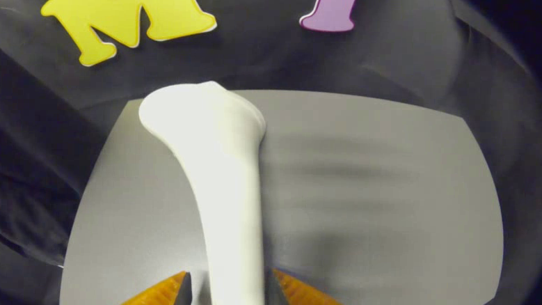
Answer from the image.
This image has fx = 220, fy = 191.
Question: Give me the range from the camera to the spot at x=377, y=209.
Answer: 15.8 centimeters

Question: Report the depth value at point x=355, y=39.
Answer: 51.1 centimeters

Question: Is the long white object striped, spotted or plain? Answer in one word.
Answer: Plain

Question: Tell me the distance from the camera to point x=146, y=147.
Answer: 21.3 centimeters

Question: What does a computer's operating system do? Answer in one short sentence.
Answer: It manages the computer's hardware and lets other programs run.

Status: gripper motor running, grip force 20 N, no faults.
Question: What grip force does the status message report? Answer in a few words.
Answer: 20 N

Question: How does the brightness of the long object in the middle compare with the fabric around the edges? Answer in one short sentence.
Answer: The long object is very bright, while the fabric around the edges is dark.

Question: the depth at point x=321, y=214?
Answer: 15.9 centimeters

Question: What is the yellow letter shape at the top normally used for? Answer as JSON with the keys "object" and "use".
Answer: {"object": "yellow letter shape", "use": "learning letters and spelling words"}

